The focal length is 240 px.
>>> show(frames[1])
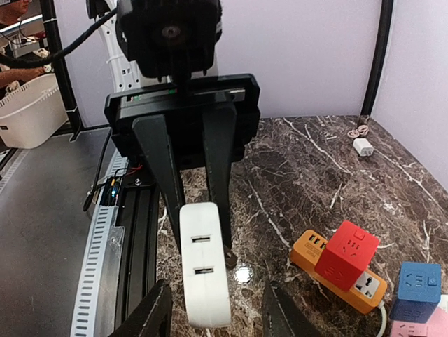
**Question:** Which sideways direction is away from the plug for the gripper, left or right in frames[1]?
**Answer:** left

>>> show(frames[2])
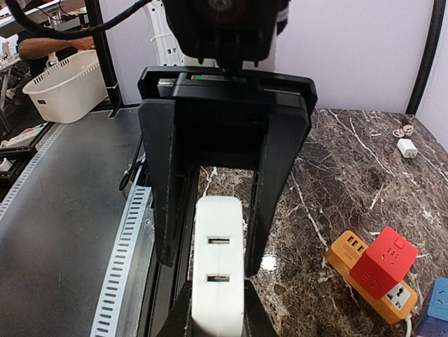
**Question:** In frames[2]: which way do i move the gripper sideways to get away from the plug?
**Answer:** left

